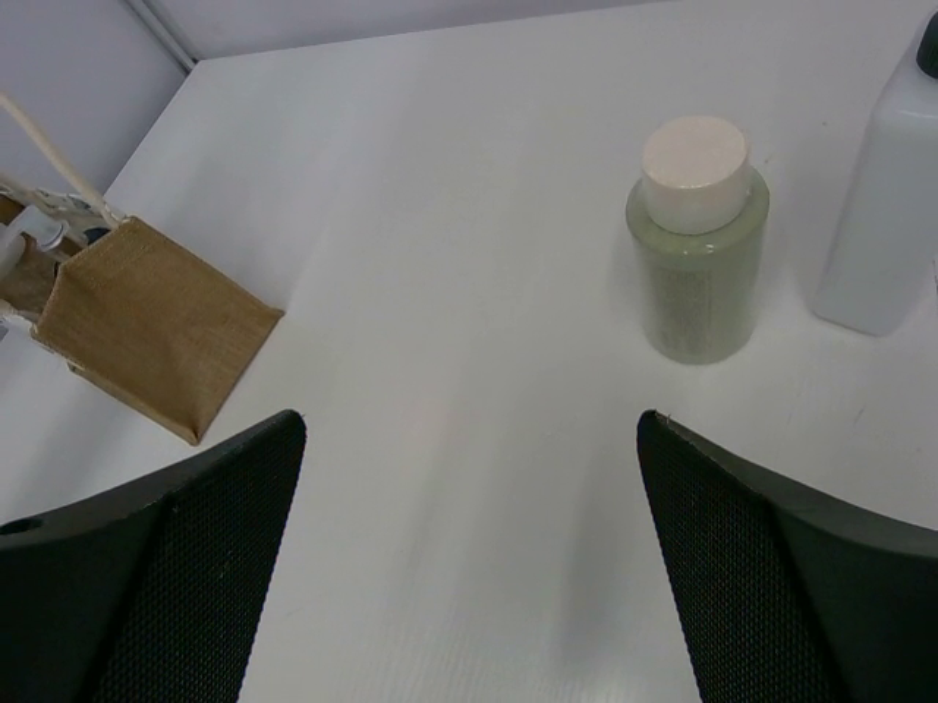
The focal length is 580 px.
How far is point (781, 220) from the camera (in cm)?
39.5
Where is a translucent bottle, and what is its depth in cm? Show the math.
Location: (698, 204)
Edges: (633, 240), (761, 240)
Span in the image = 761 - 633 = 128 px
Real span ~ 6.0 cm
Distance = focal length * real span / span in the image = 580 * 6.0 / 128 = 27.2 cm
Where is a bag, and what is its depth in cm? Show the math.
Location: (144, 321)
Edges: (41, 342), (138, 219)
Span in the image = sqrt((138 - 41)**2 + (342 - 219)**2) = 157 px
Real span ~ 10.7 cm
Distance = focal length * real span / span in the image = 580 * 10.7 / 157 = 39.5 cm
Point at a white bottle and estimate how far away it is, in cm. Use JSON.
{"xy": [884, 248], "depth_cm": 27.5}
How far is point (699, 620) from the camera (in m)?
0.107
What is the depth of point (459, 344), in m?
0.438
